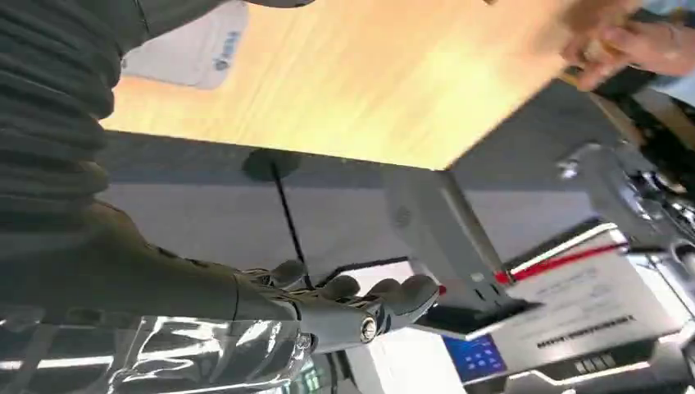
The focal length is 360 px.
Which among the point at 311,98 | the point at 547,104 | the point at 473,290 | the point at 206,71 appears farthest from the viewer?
the point at 547,104

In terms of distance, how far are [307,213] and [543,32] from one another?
6.193 ft

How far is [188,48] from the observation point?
10.47 inches

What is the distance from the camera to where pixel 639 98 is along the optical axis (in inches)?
70.49

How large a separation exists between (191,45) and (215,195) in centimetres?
155.0

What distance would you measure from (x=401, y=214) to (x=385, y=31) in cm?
122.3

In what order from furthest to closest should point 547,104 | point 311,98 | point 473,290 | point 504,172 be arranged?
point 504,172 > point 547,104 > point 473,290 > point 311,98

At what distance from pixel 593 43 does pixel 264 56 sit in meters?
0.407

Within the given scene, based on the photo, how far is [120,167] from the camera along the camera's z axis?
1.343m

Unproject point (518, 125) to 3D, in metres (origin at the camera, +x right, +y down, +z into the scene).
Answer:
(1.126, -0.490, 2.334)

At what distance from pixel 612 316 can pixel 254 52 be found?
24.844 feet

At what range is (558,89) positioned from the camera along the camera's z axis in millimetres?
2130

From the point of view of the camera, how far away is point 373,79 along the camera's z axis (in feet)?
1.344

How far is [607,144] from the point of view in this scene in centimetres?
306.7

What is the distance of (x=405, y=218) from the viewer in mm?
1522

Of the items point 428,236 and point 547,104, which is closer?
point 428,236

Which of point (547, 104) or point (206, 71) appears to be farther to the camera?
point (547, 104)

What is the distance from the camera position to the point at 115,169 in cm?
134.2

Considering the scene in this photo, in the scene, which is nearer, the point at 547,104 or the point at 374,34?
the point at 374,34

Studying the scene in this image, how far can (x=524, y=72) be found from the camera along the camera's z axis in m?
0.503

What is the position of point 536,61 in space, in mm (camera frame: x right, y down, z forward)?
(262, -192, 490)

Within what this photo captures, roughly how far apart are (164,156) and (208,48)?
1268mm

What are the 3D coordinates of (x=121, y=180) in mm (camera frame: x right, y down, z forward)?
(-901, -76, 1400)
